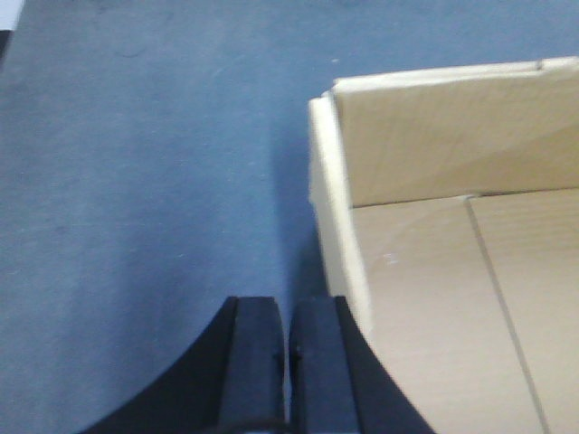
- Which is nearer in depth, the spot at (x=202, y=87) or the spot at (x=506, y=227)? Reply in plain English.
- Comparing the spot at (x=202, y=87) and the spot at (x=506, y=227), the smaller distance from the camera belongs to the spot at (x=506, y=227).
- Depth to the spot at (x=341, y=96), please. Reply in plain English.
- The z-distance from the camera to the spot at (x=341, y=96) is 11.6 inches.
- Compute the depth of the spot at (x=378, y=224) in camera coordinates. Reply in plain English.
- The spot at (x=378, y=224) appears at a camera distance of 16.8 inches.
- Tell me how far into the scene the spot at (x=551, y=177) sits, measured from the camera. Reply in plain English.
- The range from the camera to the spot at (x=551, y=177) is 16.4 inches.
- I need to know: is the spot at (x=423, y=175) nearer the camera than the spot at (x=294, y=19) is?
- Yes
